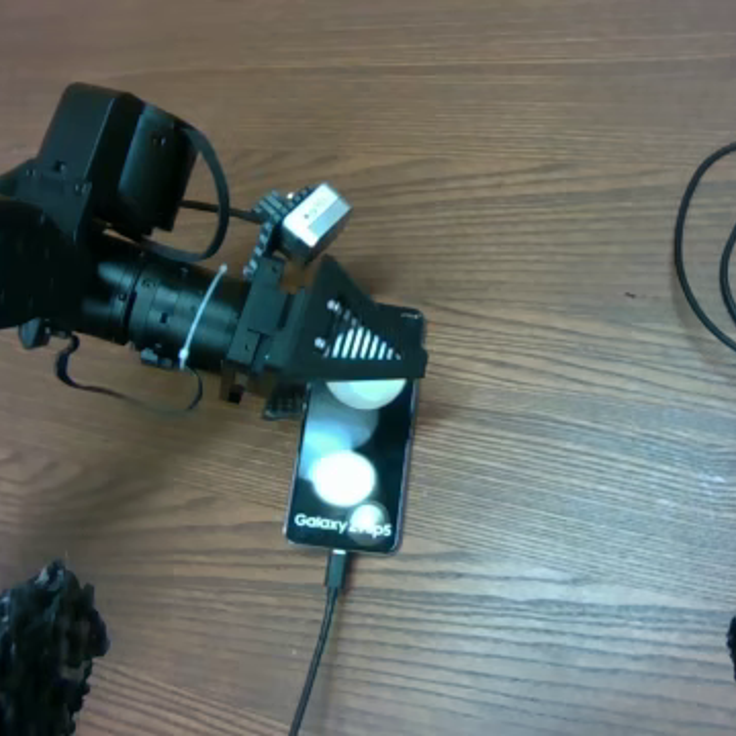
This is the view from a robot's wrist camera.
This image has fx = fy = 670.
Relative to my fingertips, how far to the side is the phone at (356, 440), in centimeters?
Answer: Left by 4.9 centimeters
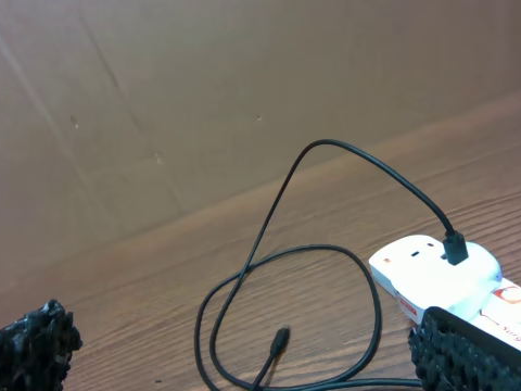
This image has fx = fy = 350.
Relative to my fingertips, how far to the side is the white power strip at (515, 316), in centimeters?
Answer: Right by 17.2 centimeters
